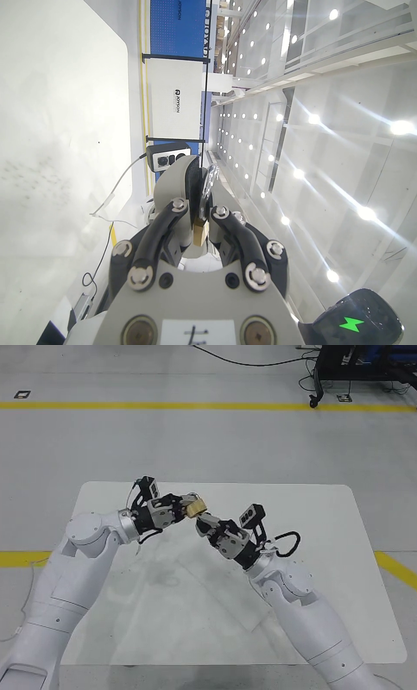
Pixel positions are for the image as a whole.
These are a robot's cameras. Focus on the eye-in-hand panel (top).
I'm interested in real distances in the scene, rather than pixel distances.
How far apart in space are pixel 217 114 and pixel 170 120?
19.710ft

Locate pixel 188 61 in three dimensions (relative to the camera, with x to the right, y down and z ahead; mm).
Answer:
(-233, -1826, 2503)

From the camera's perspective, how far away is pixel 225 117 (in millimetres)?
8368

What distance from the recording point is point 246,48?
286.46 inches

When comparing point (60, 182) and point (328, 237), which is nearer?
point (60, 182)

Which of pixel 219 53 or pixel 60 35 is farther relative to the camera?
pixel 219 53

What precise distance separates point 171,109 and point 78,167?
2.715 meters

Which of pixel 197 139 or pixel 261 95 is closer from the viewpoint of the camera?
pixel 197 139

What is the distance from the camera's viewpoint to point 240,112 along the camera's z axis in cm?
823.5

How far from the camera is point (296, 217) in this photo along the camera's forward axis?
5.314 meters

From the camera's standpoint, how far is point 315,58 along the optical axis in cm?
444.2

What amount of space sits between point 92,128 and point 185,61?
8.981ft

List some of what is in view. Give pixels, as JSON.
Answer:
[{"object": "shackle", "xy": [209, 183]}]

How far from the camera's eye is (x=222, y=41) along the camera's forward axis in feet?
24.950

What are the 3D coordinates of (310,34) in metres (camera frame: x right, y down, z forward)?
(3.352, -4.266, 4.460)

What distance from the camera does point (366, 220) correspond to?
139.86 inches

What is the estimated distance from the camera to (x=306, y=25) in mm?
4547

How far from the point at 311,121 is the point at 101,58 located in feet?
19.665
